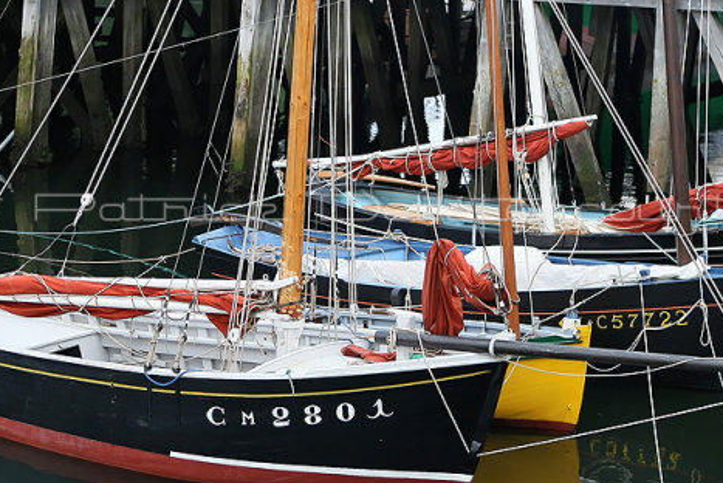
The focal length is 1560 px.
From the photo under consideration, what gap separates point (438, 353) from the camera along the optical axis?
12.9m

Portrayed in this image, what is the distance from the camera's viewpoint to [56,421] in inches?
552

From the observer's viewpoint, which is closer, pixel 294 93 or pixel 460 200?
pixel 294 93

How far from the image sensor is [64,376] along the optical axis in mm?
13728

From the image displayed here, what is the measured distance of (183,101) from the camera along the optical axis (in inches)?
1065

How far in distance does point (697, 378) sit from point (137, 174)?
1235 cm

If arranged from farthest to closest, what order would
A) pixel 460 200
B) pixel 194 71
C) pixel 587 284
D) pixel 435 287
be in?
1. pixel 194 71
2. pixel 460 200
3. pixel 587 284
4. pixel 435 287

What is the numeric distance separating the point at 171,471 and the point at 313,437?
149 centimetres

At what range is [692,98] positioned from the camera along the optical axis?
28.8 meters

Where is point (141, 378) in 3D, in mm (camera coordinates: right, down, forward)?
(-1888, 1178, 13339)

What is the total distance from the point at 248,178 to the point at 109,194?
8.33ft

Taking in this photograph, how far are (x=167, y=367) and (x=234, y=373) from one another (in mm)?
1028

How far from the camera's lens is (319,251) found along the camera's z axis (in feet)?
56.4

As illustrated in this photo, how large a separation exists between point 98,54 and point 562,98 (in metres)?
10.6

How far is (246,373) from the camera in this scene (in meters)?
12.9

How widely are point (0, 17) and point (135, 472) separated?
14.7 meters

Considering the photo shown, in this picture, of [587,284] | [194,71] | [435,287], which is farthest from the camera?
[194,71]

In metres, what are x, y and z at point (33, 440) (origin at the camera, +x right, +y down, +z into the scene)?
(-3.04, 1.85, 14.36)

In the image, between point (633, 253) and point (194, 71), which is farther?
point (194, 71)

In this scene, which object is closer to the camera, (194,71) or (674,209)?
(674,209)

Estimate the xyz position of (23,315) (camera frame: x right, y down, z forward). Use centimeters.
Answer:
(-327, 71, 1496)

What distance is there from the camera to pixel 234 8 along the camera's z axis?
2888cm

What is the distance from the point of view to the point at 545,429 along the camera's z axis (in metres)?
14.8
